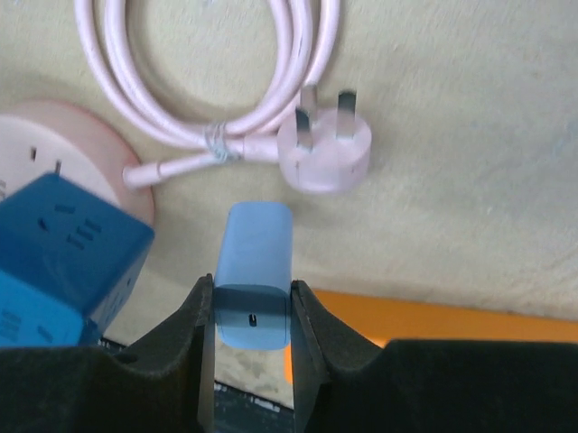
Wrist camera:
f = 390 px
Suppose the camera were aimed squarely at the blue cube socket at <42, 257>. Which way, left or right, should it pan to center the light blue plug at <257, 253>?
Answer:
Right.
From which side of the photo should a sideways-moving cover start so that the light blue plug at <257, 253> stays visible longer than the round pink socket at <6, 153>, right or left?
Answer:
Left.
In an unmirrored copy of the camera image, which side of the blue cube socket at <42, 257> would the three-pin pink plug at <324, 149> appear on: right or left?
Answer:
Right.
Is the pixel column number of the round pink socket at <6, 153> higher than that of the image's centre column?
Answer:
No.
